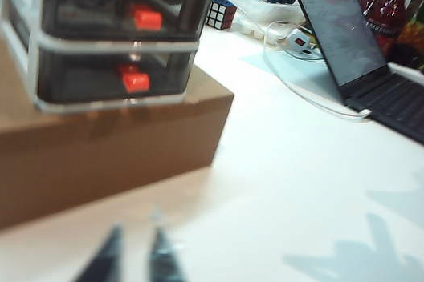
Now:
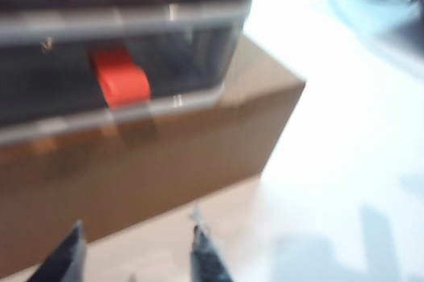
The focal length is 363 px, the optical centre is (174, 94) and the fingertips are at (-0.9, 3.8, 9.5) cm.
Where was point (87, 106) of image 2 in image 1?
[115, 96]
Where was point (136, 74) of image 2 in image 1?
[142, 76]
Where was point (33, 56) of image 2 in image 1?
[89, 66]
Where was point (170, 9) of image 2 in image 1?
[159, 43]
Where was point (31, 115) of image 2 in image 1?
[87, 98]
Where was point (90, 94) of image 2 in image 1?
[116, 89]
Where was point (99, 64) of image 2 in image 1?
[124, 71]
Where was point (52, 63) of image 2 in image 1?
[100, 69]
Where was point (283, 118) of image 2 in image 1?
[222, 118]
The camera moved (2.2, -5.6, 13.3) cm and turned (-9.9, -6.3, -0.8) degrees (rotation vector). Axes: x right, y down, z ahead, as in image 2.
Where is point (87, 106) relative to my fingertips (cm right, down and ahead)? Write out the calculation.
Same point in image 1: (115, 96)
Lens distortion: small
Without the rotation = (115, 96) rotated by (9.9, 6.3, 0.8) degrees = (155, 32)
Shift in y = 32 − 106 = -74 px
Pixels from centre = 32 − 94 = -62 px
Depth = (focal length × move down − pixels from centre × move ahead) ÷ shift = (363 × (-5.6) − (-62) × 13.3) ÷ (-74) = (-2032.8 − (-824.6)) ÷ (-74) = -1208.2 ÷ (-74) = 16.3 cm
Right of the camera = (x − centre x) × depth ÷ focal length = (87 − 174) × 16.3 ÷ 363 = -3.9 cm
Down from the camera = (y − centre y) × depth ÷ focal length = (106 − 94) × 16.3 ÷ 363 = 0.5 cm
Offset = (right, down, depth) − fingertips = (-3.9, 0.5, 16.3) − (-0.9, 3.8, 9.5) = (-3.0, -3.3, 6.8) cm
Between the fingers? no
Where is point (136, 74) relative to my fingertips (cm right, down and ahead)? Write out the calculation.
Same point in image 1: (142, 76)
Lens distortion: small
Without the rotation = (142, 76) rotated by (9.9, 6.3, 0.8) degrees = (183, 12)
Shift in y = 12 − 74 = -62 px
Pixels from centre = 12 − 94 = -82 px
Depth = (focal length × move down − pixels from centre × move ahead) ÷ shift = (363 × (-5.6) − (-82) × 13.3) ÷ (-62) = (-2032.8 − (-1090.6)) ÷ (-62) = -942.2 ÷ (-62) = 15.2 cm
Right of the camera = (x − centre x) × depth ÷ focal length = (136 − 174) × 15.2 ÷ 363 = -1.6 cm
Down from the camera = (y − centre y) × depth ÷ focal length = (74 − 94) × 15.2 ÷ 363 = -0.8 cm
Offset = (right, down, depth) − fingertips = (-1.6, -0.8, 15.2) − (-0.9, 3.8, 9.5) = (-0.7, -4.6, 5.7) cm
Between the fingers? no
